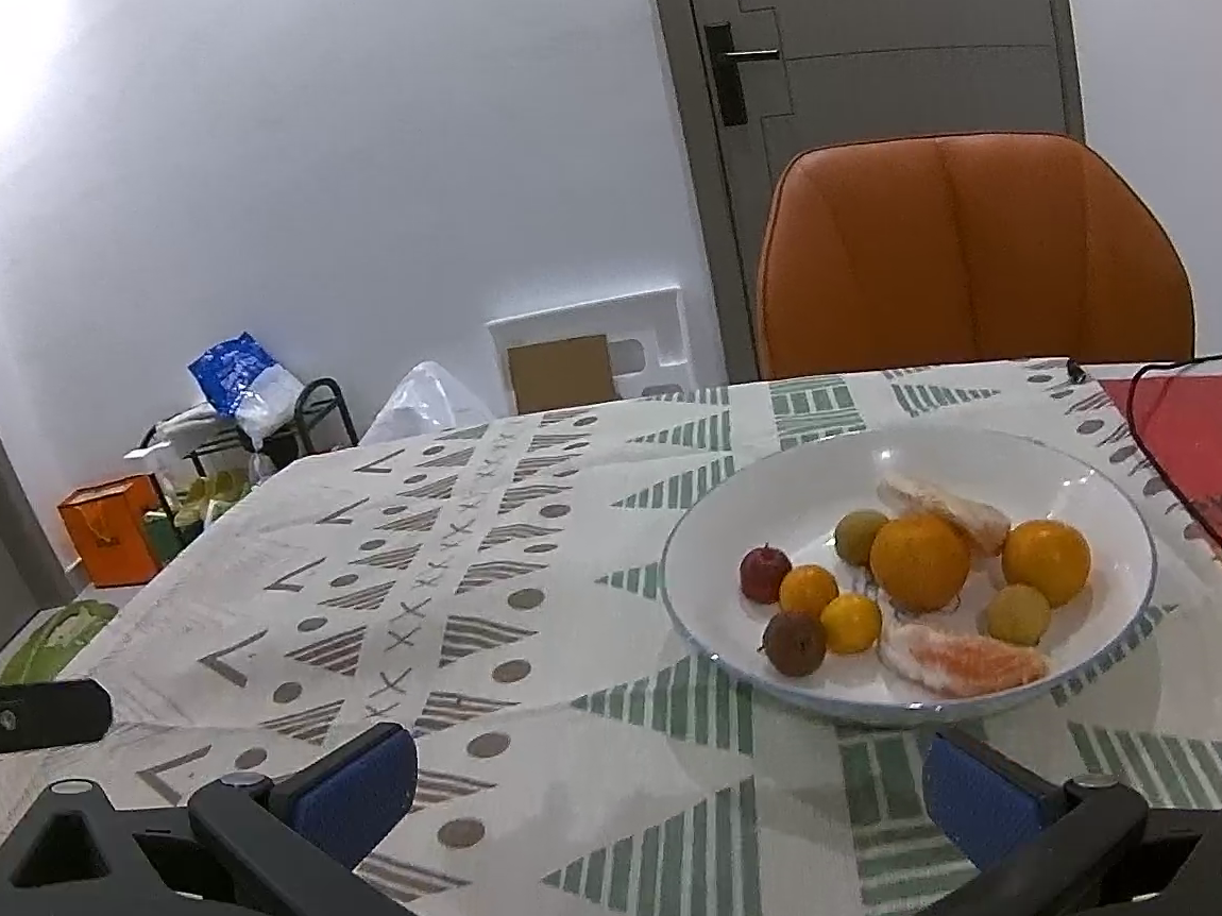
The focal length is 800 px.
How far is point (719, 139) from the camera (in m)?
1.554
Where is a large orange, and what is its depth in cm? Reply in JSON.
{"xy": [920, 560], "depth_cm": 31.0}
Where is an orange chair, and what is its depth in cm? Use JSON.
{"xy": [973, 266], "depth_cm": 77.2}
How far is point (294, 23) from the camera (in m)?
1.459
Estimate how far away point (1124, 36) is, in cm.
107.4
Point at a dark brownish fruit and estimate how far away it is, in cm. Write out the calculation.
Location: (795, 645)
Opposite edges: (761, 647), (826, 647)
Span in the image = 826 − 761 = 65 px
Real span ≈ 2.5 cm
Distance from the camera = focal length × real span / span in the image = 800 × 2.5 / 65 = 30.8 cm
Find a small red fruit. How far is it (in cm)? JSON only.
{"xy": [763, 571], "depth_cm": 34.5}
